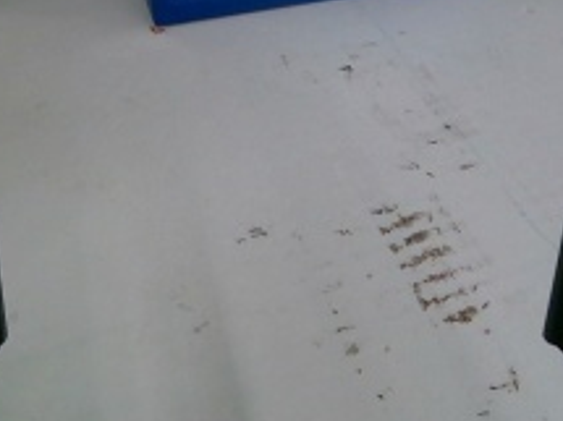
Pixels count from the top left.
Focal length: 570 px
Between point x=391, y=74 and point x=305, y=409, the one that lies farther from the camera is point x=391, y=74.
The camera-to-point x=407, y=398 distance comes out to 0.246 meters.
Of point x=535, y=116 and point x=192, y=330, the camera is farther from point x=535, y=116.
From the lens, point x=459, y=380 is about 0.252 meters away.
